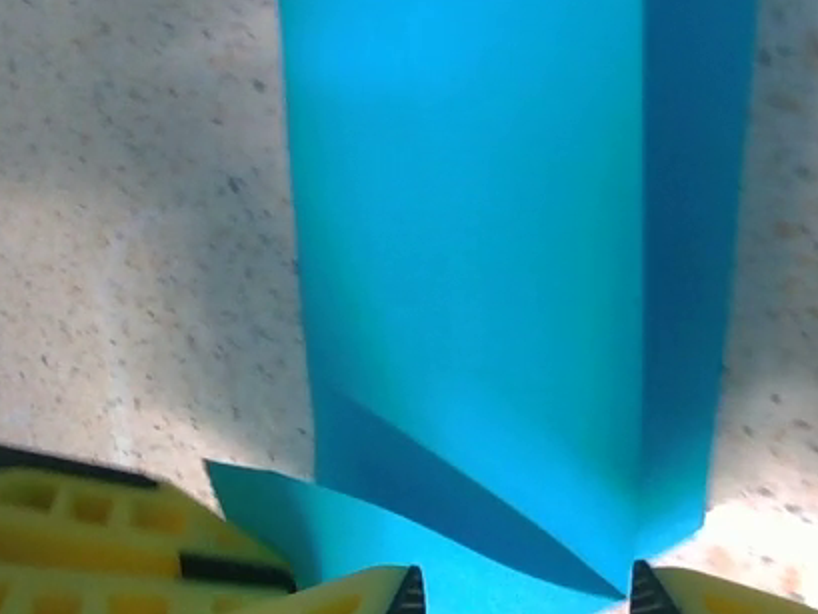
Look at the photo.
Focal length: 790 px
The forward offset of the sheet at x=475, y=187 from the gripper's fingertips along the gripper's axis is 62 mm.
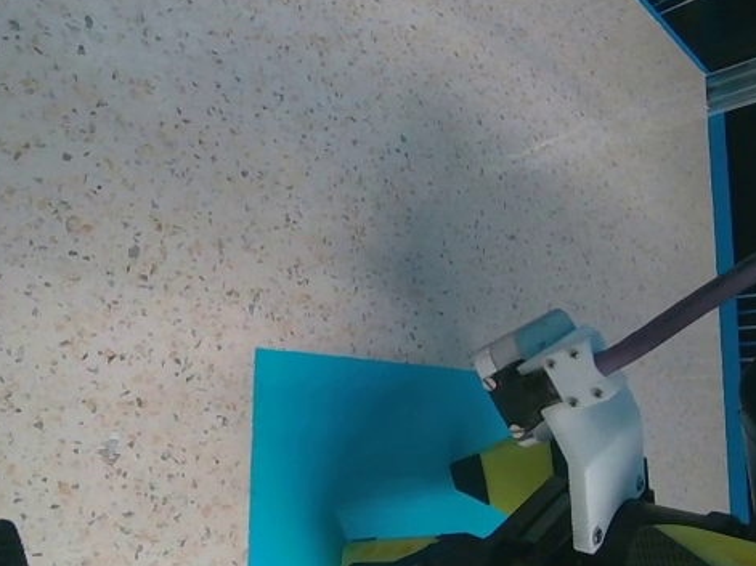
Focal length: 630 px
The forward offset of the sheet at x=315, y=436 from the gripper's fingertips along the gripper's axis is 155 mm.
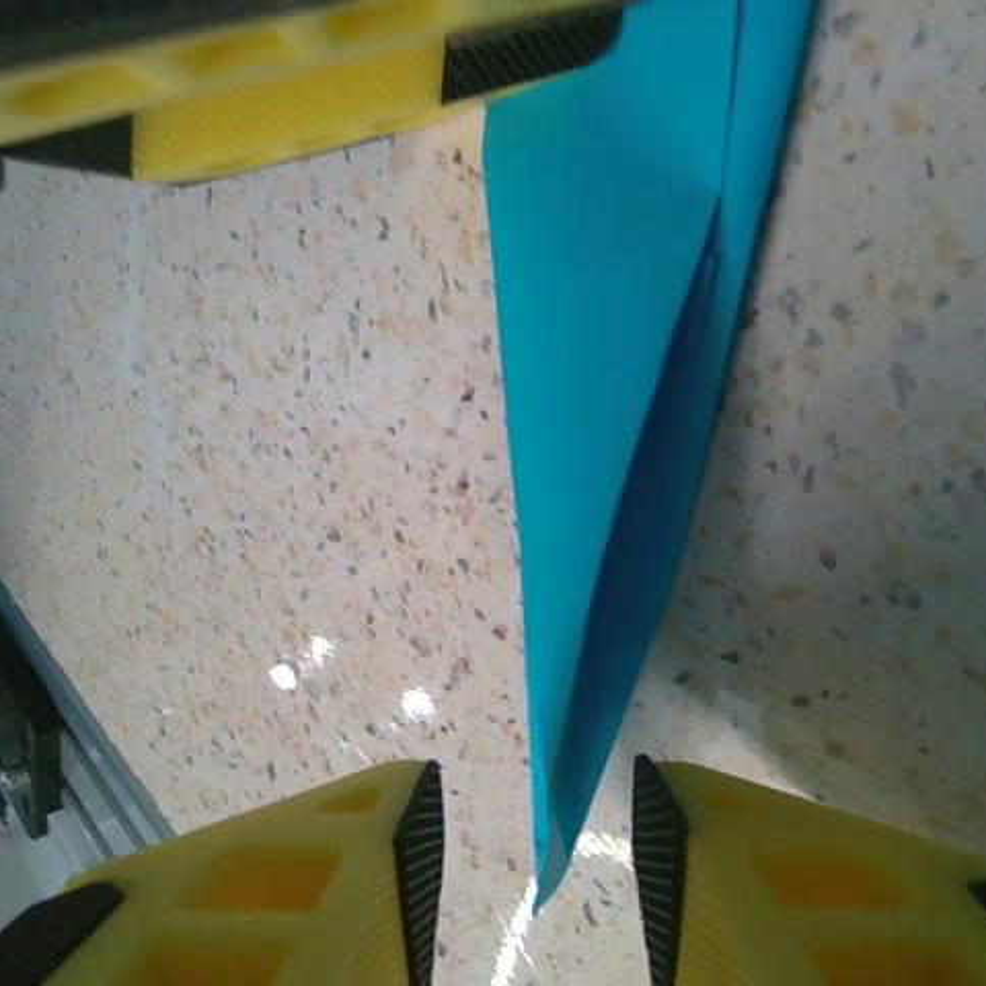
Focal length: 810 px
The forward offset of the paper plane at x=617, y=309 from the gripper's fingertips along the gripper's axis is 32 mm.
